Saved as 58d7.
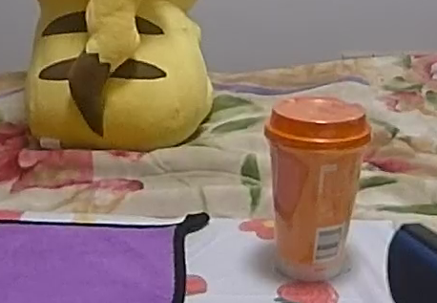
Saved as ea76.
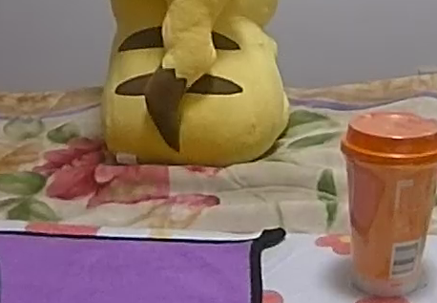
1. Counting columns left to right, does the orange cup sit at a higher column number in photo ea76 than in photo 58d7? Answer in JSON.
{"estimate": "yes"}
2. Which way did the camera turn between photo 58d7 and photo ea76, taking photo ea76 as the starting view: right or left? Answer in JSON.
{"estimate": "right"}
